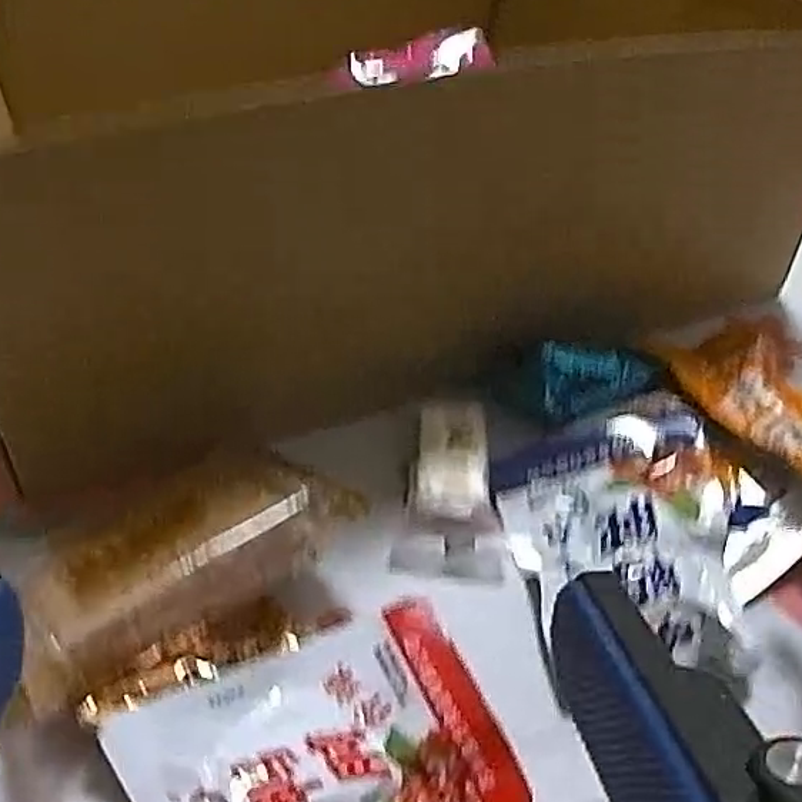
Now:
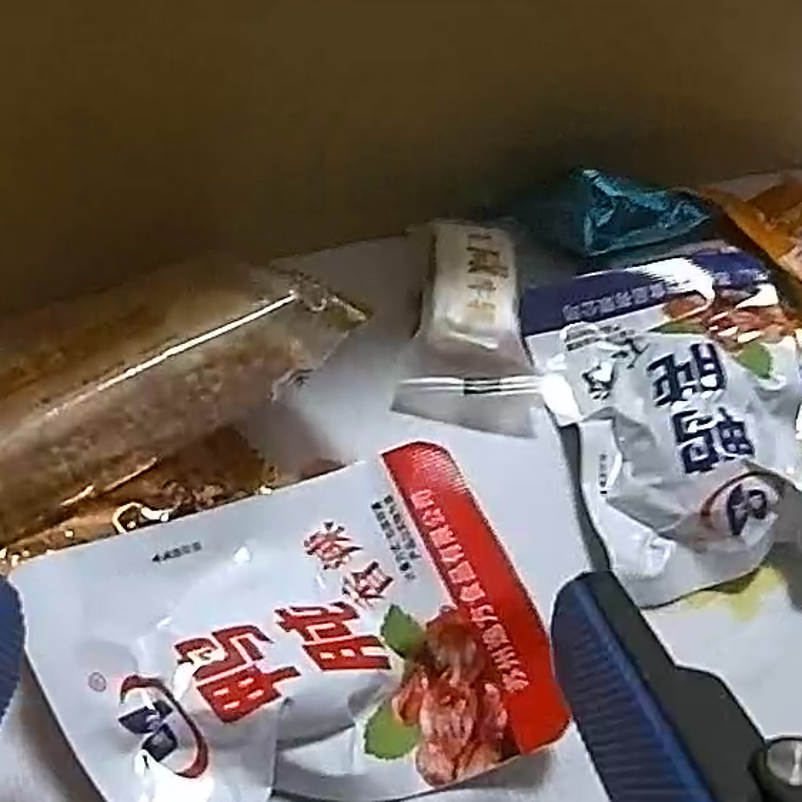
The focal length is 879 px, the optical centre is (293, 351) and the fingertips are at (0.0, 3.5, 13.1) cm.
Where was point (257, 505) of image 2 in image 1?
[286, 657]
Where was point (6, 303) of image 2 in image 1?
[67, 487]
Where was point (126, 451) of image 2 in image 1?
[182, 620]
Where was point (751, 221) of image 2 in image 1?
[693, 371]
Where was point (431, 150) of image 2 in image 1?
[417, 339]
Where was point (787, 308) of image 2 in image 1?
[717, 454]
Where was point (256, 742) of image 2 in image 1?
out of view
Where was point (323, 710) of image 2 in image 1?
out of view
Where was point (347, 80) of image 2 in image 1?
[342, 304]
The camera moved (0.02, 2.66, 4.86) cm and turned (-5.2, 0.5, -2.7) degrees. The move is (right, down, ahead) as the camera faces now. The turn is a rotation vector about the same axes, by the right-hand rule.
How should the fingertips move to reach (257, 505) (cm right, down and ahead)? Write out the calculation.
Same point in image 1: (286, 657)
Lens distortion: too large to triangulate
Depth ~ 16.4 cm
Right of the camera = (x - centre x) * depth / focal length = (257 - 293) * 16.4 / 879 = -0.7 cm
Down from the camera = (y - centre y) * depth / focal length = (505 - 351) * 16.4 / 879 = 2.9 cm
From the fingertips = (right, down, depth) - fingertips = (-0.7, 2.9, 16.4) - (0.0, 3.5, 13.1) = (-0.7, -0.6, 3.3) cm
Would the fingertips close on that exact spot? no
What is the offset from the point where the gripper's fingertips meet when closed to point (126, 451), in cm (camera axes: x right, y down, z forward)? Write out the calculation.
Same point in image 1: (182, 620)
Lens distortion: too large to triangulate
Depth ~ 16.2 cm
Right of the camera = (x - centre x) * depth / focal length = (126 - 293) * 16.2 / 879 = -3.1 cm
Down from the camera = (y - centre y) * depth / focal length = (451 - 351) * 16.2 / 879 = 1.8 cm
From the fingertips = (right, down, depth) - fingertips = (-3.1, 1.8, 16.2) - (0.0, 3.5, 13.1) = (-3.1, -1.7, 3.1) cm
Would the fingertips close on that exact spot? no
